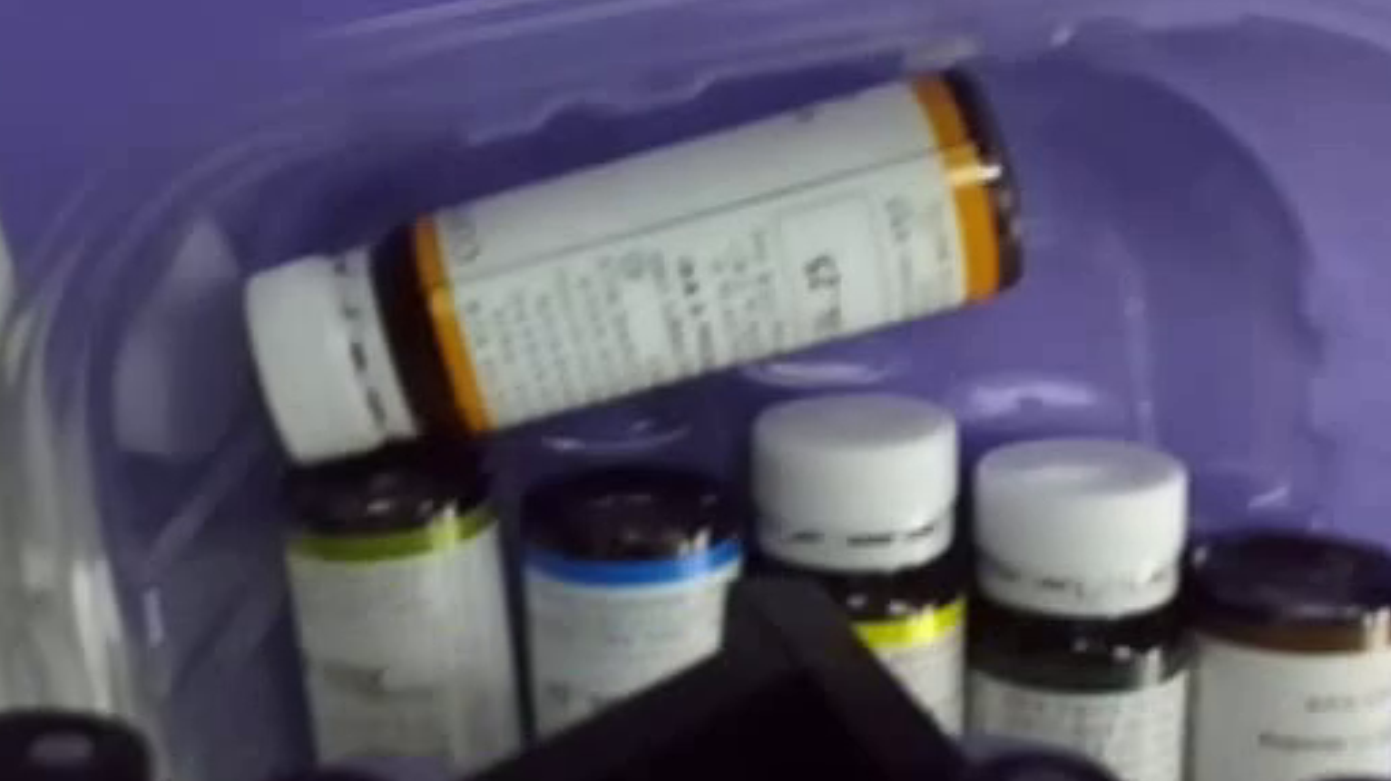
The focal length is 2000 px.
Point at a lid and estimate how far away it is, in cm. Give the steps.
Location: (856, 455)
Opposite edges: (752, 484), (959, 484)
Span in pixels = 959 − 752 = 207 px
True span ≈ 2.1 cm
Depth = focal length × true span / span in pixels = 2000 × 2.1 / 207 = 20.3 cm
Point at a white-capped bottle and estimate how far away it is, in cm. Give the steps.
Location: (1073, 496)
Opposite edges: (973, 631), (1182, 631)
Span in pixels = 1182 − 973 = 209 px
True span ≈ 2.2 cm
Depth = focal length × true span / span in pixels = 2000 × 2.2 / 209 = 21.1 cm
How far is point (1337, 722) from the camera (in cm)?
21.6
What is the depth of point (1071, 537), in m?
0.210
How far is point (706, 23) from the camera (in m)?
0.214
